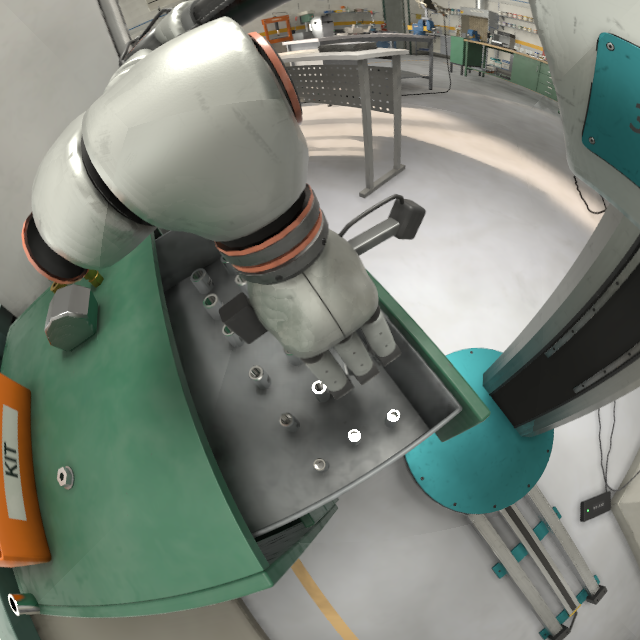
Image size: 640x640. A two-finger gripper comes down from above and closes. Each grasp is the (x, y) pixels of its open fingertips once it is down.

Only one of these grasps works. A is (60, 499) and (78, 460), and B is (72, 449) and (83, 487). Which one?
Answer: A

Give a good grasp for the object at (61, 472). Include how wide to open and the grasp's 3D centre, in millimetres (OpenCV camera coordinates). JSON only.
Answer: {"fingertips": [[57, 492], [77, 461]], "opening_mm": 57, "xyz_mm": [-266, 166, 180]}

